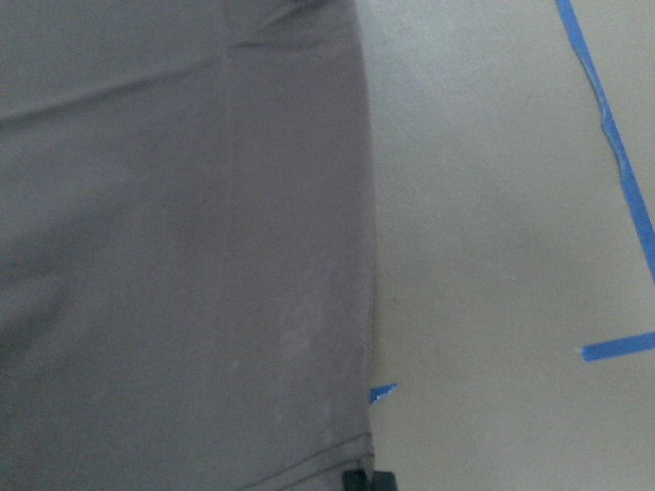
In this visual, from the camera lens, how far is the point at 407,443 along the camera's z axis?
0.299 meters

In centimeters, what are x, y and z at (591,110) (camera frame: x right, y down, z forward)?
(17.7, -9.0, 31.9)

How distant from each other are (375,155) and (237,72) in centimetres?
12.3

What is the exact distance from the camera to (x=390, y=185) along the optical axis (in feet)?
1.091

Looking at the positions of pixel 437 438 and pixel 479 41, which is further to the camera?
pixel 479 41

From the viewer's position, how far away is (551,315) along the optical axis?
0.299 metres

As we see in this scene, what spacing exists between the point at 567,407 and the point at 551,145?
0.169 m

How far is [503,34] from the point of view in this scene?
340 millimetres

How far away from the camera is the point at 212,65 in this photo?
1.179ft

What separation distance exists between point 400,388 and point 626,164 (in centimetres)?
20.8

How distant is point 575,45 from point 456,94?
8.8cm

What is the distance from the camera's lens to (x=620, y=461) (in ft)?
0.913

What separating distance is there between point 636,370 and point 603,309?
0.040 meters

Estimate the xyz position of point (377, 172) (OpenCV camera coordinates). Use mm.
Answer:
(34, -51, 336)

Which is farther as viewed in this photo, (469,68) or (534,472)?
(469,68)

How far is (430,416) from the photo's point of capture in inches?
11.79

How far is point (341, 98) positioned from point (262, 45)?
0.076m

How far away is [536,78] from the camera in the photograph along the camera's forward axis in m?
0.330

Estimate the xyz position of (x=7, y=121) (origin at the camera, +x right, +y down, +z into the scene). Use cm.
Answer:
(-24.7, -9.5, 36.3)

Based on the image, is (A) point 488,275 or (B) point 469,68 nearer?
(A) point 488,275

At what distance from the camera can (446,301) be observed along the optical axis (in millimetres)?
311
